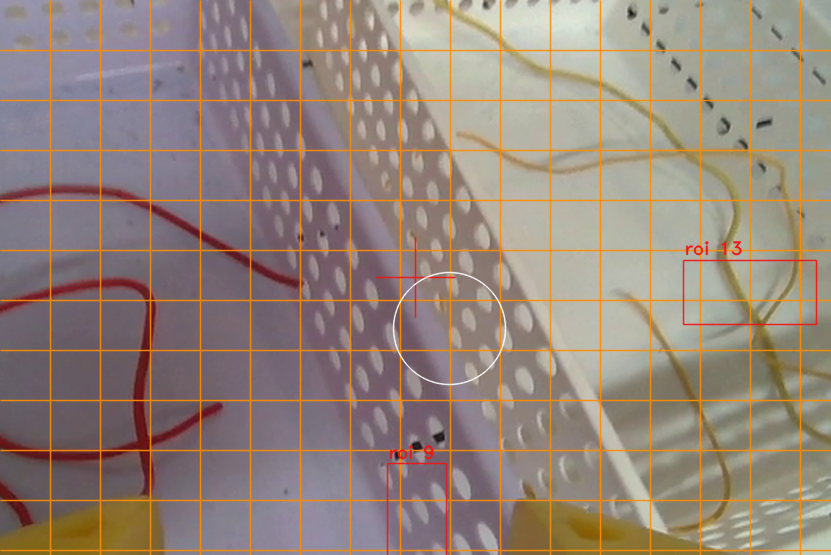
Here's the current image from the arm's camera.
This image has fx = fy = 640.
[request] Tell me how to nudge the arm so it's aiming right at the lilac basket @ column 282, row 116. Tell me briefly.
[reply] About 1.7 cm to the left and 3.0 cm up.
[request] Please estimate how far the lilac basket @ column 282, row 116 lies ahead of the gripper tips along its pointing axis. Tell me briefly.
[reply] Approx. 15.7 cm.
